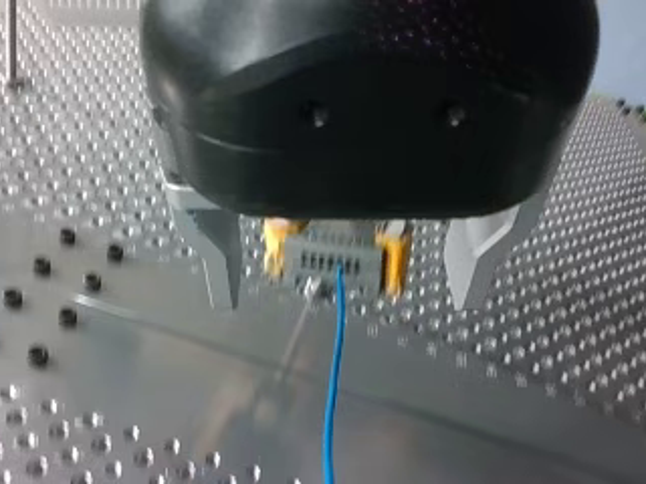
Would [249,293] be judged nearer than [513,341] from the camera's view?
Yes

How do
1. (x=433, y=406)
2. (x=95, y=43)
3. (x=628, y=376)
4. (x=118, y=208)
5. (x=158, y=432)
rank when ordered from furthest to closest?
(x=95, y=43) > (x=628, y=376) > (x=118, y=208) > (x=433, y=406) > (x=158, y=432)

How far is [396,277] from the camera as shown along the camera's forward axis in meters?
0.293

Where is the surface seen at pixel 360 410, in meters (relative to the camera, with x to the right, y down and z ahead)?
(0.020, 0.093, 0.337)

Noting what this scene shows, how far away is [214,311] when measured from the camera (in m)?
0.361

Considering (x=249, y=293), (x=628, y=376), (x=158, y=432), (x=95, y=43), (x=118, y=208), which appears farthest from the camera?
(x=95, y=43)

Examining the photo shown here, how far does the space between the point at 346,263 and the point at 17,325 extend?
0.566 feet

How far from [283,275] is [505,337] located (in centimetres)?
19.4

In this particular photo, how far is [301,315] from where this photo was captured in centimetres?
38.0

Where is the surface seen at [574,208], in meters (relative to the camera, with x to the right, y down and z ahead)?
(0.245, -0.032, 0.614)

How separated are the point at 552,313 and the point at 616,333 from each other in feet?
0.171

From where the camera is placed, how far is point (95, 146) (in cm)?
45.4

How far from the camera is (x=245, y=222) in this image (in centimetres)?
43.4

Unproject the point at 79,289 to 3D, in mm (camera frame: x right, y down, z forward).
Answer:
(-137, 27, 342)

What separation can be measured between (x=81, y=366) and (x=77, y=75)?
0.316m

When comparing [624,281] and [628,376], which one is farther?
[624,281]

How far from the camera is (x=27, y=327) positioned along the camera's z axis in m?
0.311

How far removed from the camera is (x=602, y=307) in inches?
19.32

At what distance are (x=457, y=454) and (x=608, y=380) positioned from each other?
0.152 meters

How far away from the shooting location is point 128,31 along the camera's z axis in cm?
62.6

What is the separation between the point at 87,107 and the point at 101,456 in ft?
1.032

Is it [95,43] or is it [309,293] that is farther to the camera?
[95,43]

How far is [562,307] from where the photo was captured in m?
0.474
